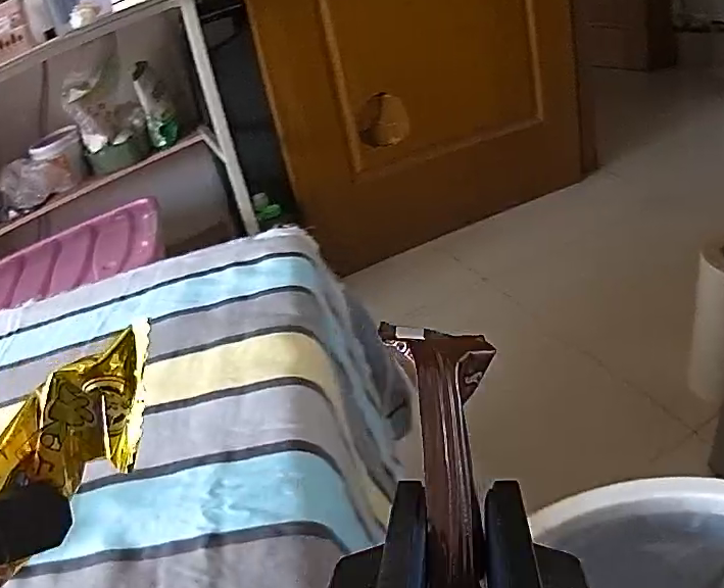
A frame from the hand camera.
> Depth-wise, the surface at 594,296 or the brown wrapper near 447,437: which comes first?
the brown wrapper near 447,437
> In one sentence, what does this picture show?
A black gripper holds a packet beside a cloth-covered surface in a room with shelves, a wooden door and a tiled floor.
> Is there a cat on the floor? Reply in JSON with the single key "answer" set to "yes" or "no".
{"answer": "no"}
> Is the surface at 706,299 more remote from the camera than the gold wrapper near 78,427?
yep
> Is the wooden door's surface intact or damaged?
Damaged, with a hole-like patch
> Please tell me the depth of the surface at 333,393 as seen from the camera. [centimetres]
36.8 cm
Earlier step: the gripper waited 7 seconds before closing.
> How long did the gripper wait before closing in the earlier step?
7 seconds
> i need the depth for the striped tablecloth near 210,457
[centimetres]
30.5 cm
